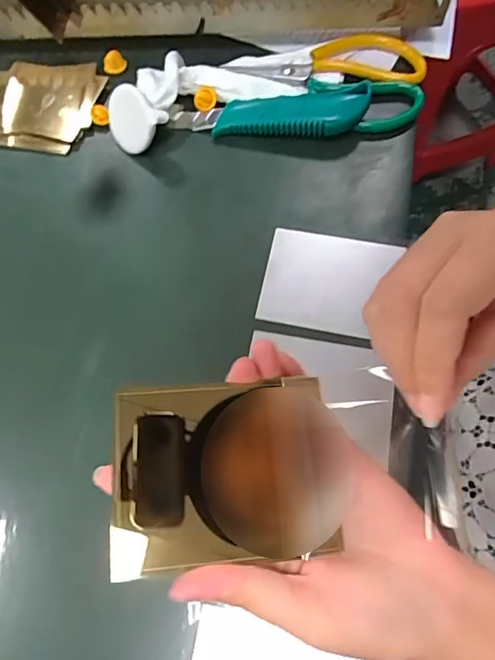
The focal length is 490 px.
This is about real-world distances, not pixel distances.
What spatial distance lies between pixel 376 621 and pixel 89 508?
0.710 feet

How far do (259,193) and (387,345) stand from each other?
9.02 inches

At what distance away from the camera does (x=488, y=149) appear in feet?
4.100

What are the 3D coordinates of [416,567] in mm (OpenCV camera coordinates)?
(76, 107, 229)

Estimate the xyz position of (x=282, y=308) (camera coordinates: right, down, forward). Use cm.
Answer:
(2.5, -1.7, 36.3)

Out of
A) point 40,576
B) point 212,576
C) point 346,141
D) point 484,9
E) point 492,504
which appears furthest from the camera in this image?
point 484,9

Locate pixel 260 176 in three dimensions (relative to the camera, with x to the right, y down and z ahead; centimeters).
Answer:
(1.0, -12.9, 41.4)

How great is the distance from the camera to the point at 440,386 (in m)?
0.202

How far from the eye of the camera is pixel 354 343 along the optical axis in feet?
1.152

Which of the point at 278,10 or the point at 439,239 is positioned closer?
the point at 439,239

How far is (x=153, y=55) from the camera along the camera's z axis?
1.581ft

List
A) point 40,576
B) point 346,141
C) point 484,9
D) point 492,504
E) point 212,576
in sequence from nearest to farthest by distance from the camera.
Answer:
point 212,576 < point 40,576 < point 492,504 < point 346,141 < point 484,9

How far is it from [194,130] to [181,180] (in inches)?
2.21

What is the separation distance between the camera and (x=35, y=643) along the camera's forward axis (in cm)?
29.8

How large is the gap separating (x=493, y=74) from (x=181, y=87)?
1.339 meters

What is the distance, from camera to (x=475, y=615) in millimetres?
233

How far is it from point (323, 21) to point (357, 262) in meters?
0.237

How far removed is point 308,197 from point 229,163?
0.075 metres

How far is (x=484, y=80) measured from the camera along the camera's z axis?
4.661 feet

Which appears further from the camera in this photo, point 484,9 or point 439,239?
point 484,9

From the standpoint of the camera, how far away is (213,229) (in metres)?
0.400

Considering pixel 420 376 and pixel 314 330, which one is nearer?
pixel 420 376

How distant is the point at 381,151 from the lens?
41.6cm
